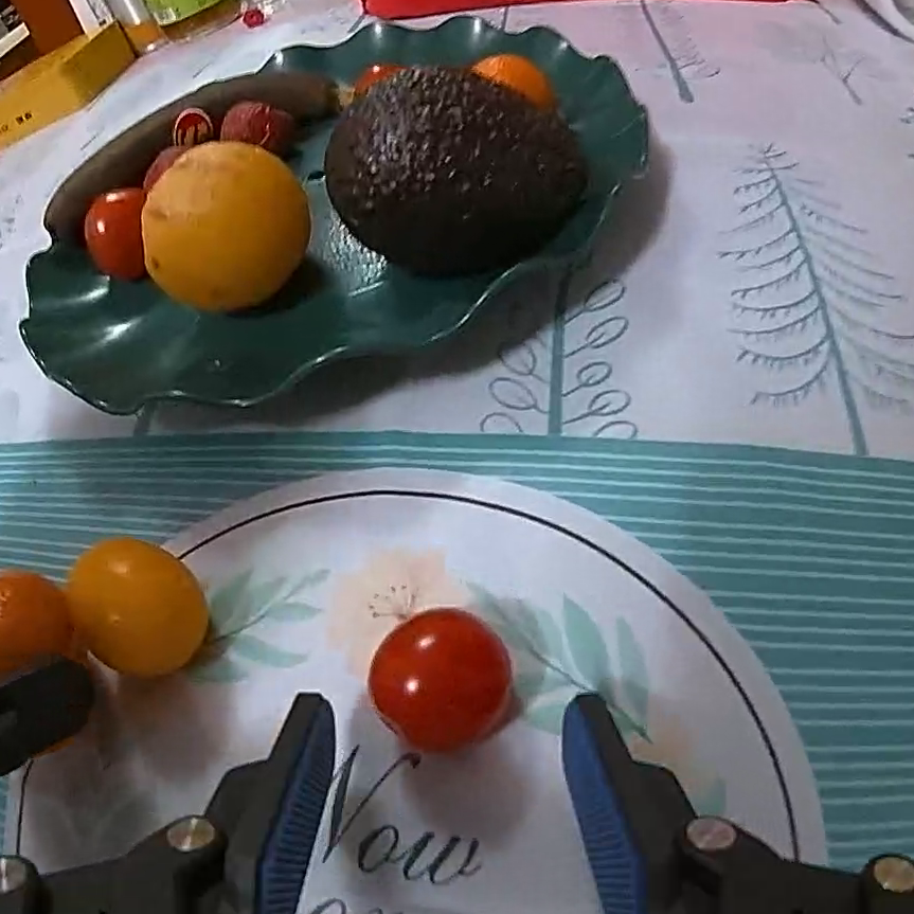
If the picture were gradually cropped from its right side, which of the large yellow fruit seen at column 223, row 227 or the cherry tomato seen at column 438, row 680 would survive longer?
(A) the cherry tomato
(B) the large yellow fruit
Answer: (B) the large yellow fruit
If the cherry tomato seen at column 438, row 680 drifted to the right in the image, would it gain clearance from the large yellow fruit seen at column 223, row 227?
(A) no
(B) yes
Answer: (B) yes
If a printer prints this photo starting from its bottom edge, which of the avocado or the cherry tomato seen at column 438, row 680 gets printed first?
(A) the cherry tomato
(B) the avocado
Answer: (A) the cherry tomato
